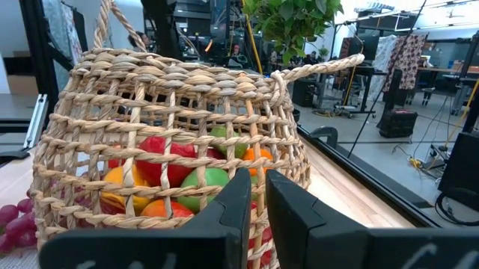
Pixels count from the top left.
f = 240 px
Prompt: How far is the basket at <137, 96> in front of your fingers, counting only the gripper's forward direction?
Response: Estimated 90 mm.

Prompt: From the wrist cam's point of view, where is the basket at <137, 96> relative to the gripper's aim, horizontally and vertically?
Response: It needs 88 mm left and 18 mm up.

Prompt: In the direction the gripper is pointing, how far off is the orange at <248, 157>?
Response: 96 mm.

Prompt: What is the current distance between the fingertips and the produce at <152, 145>?
Response: About 106 mm from the produce at <152, 145>.

